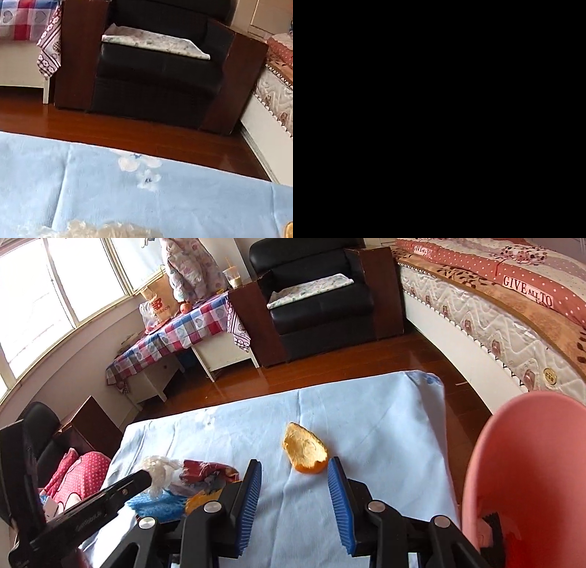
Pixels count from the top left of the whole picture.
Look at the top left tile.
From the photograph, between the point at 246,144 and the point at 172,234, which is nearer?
the point at 172,234

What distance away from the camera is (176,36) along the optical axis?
5.062ft

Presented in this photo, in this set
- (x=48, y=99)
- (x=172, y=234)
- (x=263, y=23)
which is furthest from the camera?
(x=263, y=23)

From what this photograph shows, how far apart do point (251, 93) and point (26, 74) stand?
3.608ft

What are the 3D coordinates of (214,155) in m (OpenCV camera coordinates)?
(0.309, 0.161, 1.236)

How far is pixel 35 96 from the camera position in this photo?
4.514 feet

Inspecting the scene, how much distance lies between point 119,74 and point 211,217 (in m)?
1.012

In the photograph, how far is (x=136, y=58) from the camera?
1.159m

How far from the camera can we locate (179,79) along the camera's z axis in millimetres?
1209

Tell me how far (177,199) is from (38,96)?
1300mm

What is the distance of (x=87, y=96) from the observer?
125.3cm

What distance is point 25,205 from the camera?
193 millimetres

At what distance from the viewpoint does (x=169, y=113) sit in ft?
4.298

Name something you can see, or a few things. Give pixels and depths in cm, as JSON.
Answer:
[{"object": "black armchair", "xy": [159, 70], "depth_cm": 118.5}]

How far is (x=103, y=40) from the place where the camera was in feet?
3.716

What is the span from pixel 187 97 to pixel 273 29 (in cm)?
93.8

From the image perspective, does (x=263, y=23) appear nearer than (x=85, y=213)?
No

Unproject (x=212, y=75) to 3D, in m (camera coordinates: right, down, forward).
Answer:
(0.297, -0.210, 1.233)
